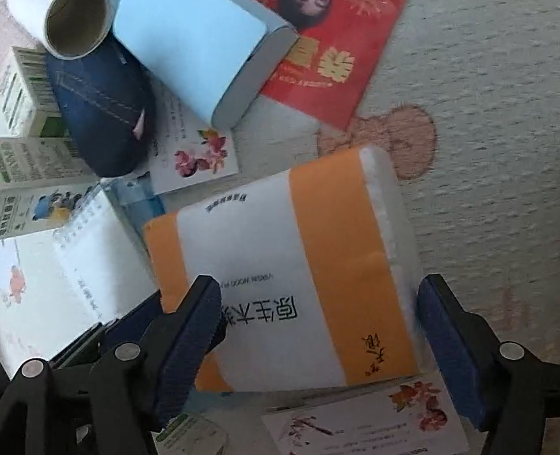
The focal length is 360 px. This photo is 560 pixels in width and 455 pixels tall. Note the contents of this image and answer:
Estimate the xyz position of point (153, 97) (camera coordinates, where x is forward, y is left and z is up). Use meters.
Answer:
(0.177, 0.071, 0.069)

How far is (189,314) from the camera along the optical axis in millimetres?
96

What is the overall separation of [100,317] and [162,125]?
0.445ft

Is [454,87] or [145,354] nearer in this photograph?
[145,354]

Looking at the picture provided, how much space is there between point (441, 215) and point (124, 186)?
6.90 inches

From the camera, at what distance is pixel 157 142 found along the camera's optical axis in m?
0.19

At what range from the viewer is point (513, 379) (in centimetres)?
6.0

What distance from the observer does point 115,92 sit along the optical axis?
16.6cm

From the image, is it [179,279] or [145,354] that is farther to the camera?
[179,279]

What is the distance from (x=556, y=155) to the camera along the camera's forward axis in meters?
0.12

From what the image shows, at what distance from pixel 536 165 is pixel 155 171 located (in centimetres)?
19.5

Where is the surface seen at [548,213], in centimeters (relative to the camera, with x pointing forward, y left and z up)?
(12.6, -12.0, 0.3)

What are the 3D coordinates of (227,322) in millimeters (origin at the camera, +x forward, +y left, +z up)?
(136, 21, -38)

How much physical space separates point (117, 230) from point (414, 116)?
0.18 meters

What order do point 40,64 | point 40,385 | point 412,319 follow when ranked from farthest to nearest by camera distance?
1. point 40,64
2. point 412,319
3. point 40,385

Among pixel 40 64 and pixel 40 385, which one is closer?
pixel 40 385

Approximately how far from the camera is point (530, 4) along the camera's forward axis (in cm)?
11.1

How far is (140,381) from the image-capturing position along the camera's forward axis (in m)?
0.07

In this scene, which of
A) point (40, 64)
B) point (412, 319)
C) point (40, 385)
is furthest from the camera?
point (40, 64)

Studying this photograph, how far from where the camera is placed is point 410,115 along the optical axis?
0.469ft

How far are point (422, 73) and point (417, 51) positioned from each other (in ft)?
0.04

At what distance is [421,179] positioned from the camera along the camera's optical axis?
14.5cm

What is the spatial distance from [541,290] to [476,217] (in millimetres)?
51
